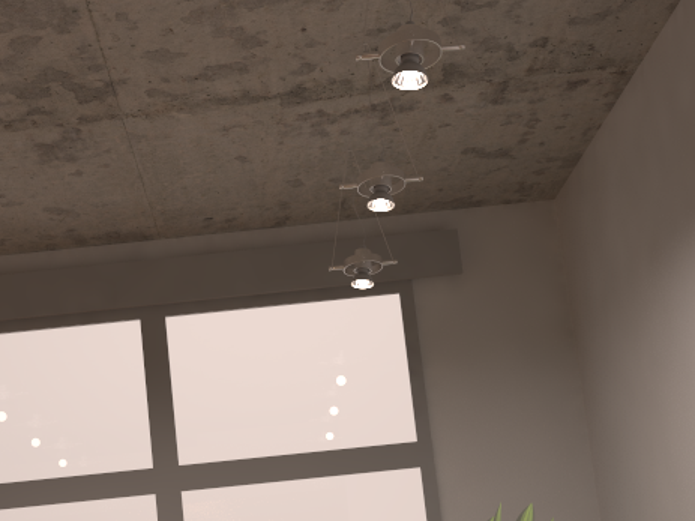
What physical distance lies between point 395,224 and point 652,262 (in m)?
1.37

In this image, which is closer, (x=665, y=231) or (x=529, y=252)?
(x=665, y=231)

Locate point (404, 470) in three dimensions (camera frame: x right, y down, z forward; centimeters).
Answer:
(22, 80, 504)

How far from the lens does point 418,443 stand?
5061 millimetres

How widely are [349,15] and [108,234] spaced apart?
186cm

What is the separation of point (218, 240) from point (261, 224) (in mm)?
190

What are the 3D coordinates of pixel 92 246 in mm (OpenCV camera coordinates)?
(-1010, -54, 5227)

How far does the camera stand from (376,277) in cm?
520

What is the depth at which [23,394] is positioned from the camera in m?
5.05

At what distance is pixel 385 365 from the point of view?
515 cm

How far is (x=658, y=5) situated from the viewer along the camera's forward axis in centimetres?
377

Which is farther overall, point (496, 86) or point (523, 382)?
point (523, 382)

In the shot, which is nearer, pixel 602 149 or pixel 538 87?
pixel 538 87

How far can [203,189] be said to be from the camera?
4.75m

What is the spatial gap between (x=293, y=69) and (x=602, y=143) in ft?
4.19

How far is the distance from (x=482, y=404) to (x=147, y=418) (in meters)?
1.29

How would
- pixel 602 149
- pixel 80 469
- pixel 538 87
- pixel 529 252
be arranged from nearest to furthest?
pixel 538 87, pixel 602 149, pixel 80 469, pixel 529 252

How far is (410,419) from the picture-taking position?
16.7ft

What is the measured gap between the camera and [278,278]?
204 inches

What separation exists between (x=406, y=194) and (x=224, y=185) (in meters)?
0.74

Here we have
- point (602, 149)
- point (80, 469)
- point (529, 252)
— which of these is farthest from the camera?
point (529, 252)

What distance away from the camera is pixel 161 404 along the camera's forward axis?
16.6ft

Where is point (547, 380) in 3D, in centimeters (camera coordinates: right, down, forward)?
(77, 47, 517)
